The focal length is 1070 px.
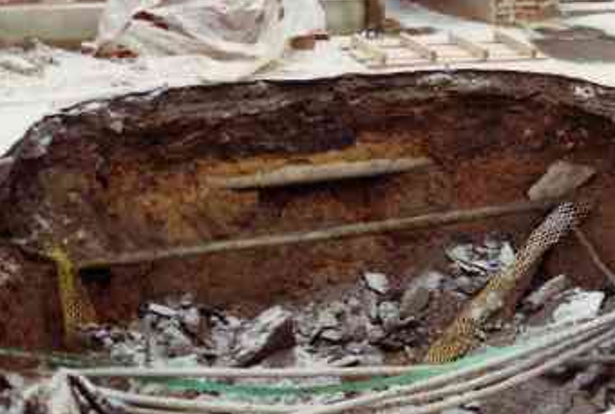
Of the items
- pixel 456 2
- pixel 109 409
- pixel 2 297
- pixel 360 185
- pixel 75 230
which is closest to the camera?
pixel 109 409

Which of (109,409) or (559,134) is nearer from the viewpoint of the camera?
(109,409)

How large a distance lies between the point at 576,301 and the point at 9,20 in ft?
16.7

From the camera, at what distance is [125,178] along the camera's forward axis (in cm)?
725

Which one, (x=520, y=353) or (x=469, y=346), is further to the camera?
(x=469, y=346)

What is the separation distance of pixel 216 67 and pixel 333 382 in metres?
2.68

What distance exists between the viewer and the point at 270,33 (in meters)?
8.47

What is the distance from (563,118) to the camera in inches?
304

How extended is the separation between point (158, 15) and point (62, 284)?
2839 millimetres

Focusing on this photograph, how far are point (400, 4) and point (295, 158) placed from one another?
4.60 meters

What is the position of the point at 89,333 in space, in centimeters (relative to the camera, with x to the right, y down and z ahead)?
(-134, 77, 666)

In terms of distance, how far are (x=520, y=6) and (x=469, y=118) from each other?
3.02 meters

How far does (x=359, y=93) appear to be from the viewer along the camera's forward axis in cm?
780

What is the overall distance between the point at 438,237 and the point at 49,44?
145 inches

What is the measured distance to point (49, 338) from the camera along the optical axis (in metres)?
6.27

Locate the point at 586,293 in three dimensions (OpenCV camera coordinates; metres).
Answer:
(1.87, 0.58, 7.17)

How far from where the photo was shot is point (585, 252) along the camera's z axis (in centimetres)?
755

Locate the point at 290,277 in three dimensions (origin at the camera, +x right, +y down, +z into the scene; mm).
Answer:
(-122, 505, 7741)

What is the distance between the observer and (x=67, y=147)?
6.89 metres

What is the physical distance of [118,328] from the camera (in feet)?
22.8

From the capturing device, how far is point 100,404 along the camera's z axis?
166 inches

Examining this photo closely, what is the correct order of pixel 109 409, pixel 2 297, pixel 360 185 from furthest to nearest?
pixel 360 185 → pixel 2 297 → pixel 109 409

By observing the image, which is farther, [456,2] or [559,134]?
[456,2]
